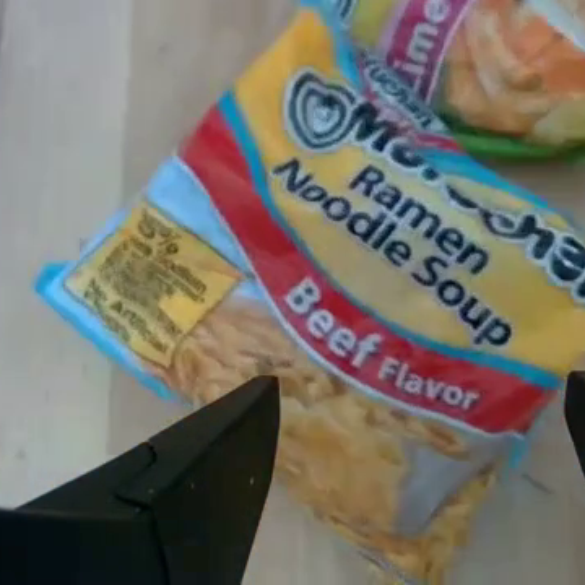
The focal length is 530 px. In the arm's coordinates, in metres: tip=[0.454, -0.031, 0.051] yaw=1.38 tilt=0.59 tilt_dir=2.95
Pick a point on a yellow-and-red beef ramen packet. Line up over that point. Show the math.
Yellow-and-red beef ramen packet: at (366, 309)
Spot straight below the gripper: (413, 392)
Offset right in the image ~ -0.011 m
Offset up in the image ~ 0.019 m
Image right, in the arm's axes = (cos(yaw), sin(yaw)) = (cos(1.38), sin(1.38)) = (0.190, 0.982)
Image up, in the arm's axes = (-sin(yaw), cos(yaw)) = (-0.982, 0.190)
Move = offset right * image right + offset up * image up = -0.011 * (0.190, 0.982) + 0.019 * (-0.982, 0.190) = (-0.021, -0.007) m
Target = tip + move = (0.454, -0.031) + (-0.021, -0.007) = (0.433, -0.038) m
Length of the move = sqrt((-0.021)**2 + (-0.007)**2) = 0.022 m
Lined up already (within 0.02 m)? 0.022 >= 0.02, so no
